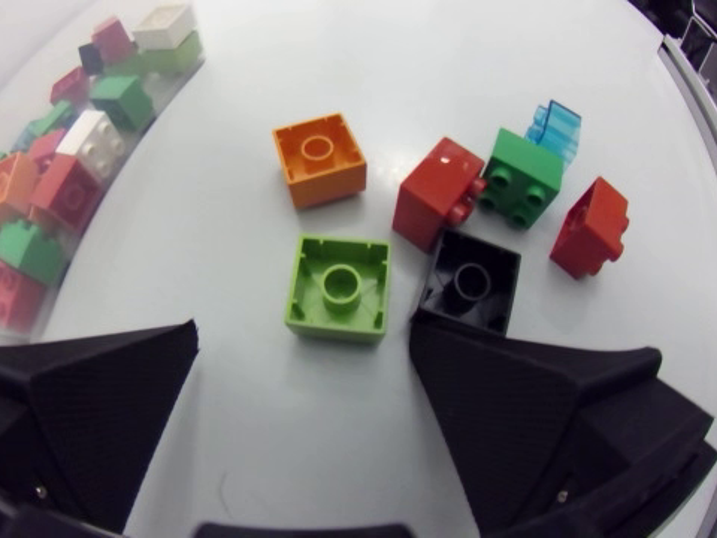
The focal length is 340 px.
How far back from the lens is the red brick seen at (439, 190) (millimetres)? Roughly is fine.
approx. 111 millimeters
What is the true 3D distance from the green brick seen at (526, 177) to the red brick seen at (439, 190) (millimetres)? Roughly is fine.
approx. 39 millimeters
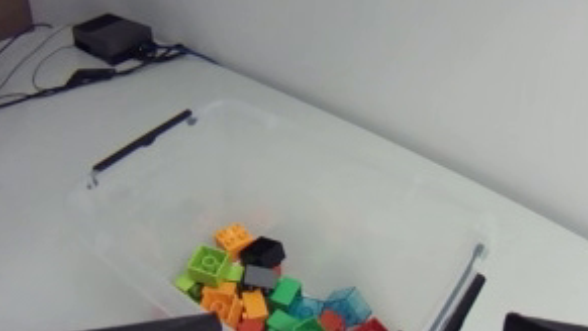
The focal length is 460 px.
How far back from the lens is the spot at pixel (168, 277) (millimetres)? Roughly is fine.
approx. 440 millimeters
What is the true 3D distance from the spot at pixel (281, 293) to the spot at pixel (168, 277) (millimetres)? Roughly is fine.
approx. 117 millimeters
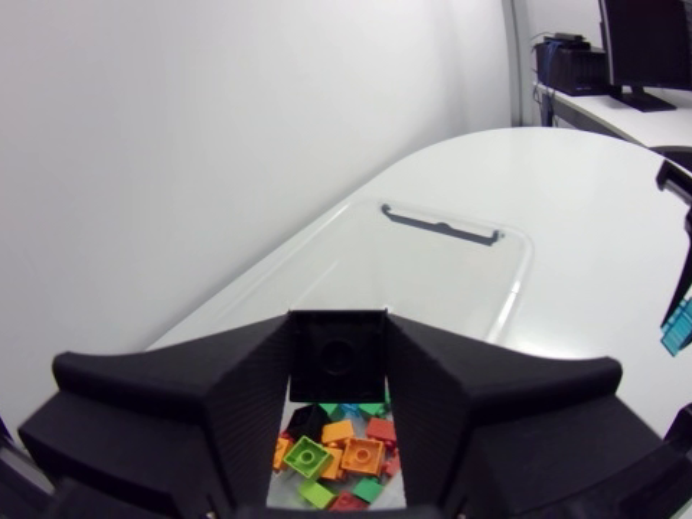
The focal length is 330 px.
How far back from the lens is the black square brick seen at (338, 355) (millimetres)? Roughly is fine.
approx. 110 millimeters
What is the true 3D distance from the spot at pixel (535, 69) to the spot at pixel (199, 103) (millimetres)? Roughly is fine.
approx. 1397 millimeters
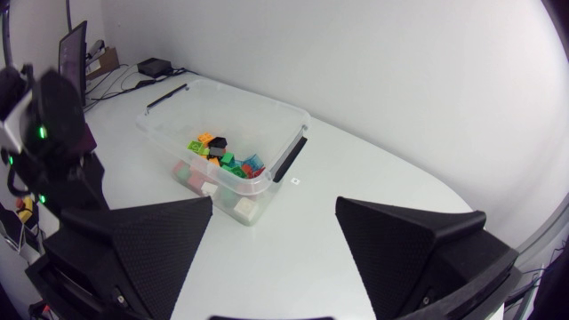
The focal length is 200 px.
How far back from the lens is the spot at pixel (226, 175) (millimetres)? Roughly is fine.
approx. 232 millimeters
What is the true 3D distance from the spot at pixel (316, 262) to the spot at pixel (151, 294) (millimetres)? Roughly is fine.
approx. 332 millimeters
